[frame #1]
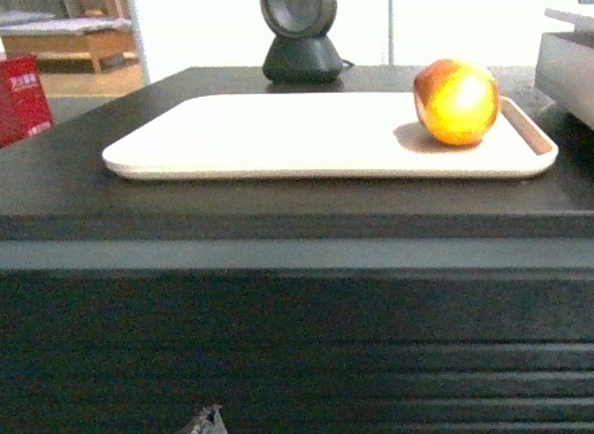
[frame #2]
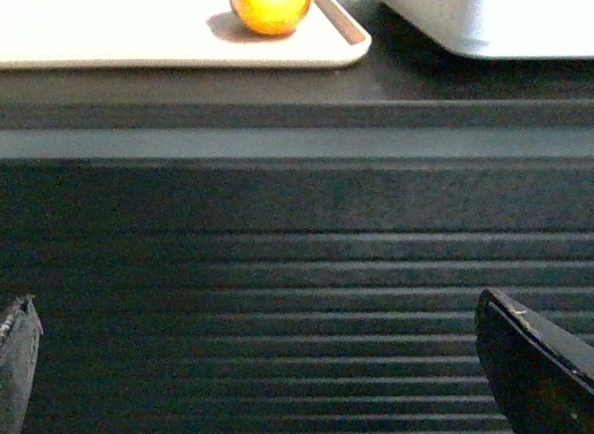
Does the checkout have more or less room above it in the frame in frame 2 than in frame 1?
less
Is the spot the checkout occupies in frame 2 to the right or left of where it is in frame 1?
left
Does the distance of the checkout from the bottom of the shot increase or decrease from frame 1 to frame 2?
increase
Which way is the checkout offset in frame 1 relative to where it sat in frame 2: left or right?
right
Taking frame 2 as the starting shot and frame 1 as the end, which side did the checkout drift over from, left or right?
left
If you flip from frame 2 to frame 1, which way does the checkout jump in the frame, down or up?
down
